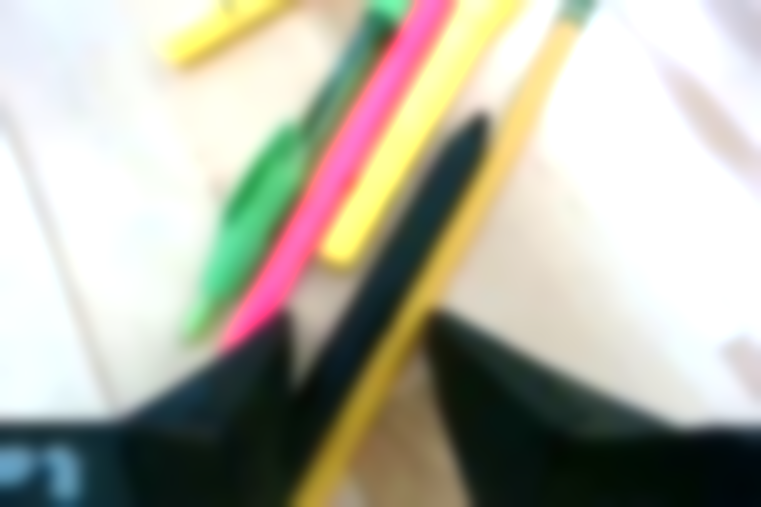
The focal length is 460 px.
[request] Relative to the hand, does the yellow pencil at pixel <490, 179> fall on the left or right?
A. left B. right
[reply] B
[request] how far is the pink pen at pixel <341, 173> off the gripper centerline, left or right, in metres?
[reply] left by 0.006m
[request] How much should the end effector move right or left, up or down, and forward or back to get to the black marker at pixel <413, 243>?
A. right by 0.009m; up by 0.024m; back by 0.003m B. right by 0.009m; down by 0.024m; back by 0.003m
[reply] A
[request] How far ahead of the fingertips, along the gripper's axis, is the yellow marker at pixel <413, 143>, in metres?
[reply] 0.009m
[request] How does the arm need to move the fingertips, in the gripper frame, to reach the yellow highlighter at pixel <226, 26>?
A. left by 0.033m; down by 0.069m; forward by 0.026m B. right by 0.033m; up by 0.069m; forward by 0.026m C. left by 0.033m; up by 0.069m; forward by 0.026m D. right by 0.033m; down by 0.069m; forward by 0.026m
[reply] C
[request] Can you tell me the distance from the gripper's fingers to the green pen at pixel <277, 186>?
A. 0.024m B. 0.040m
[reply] B
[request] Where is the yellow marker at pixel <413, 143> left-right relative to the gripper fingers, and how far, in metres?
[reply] right by 0.010m
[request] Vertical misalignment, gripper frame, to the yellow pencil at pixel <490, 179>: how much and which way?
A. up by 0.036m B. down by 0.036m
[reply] A
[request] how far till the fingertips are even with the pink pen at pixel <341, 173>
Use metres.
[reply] 0.006m
